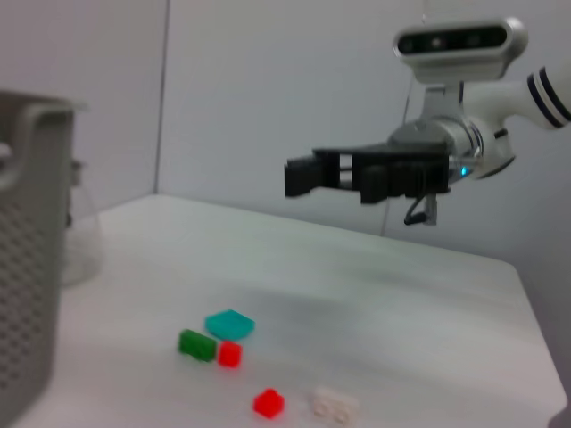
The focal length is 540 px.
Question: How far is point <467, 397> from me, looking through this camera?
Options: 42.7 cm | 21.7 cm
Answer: 42.7 cm

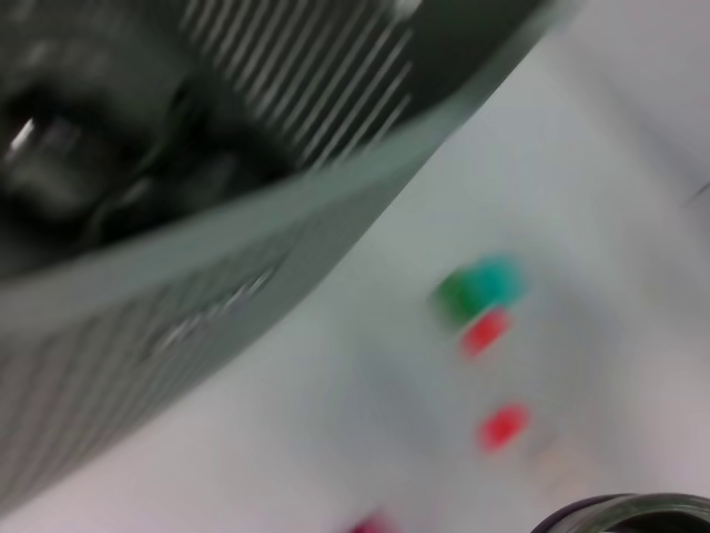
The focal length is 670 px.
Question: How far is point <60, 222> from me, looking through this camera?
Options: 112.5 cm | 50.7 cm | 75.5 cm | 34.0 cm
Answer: 34.0 cm

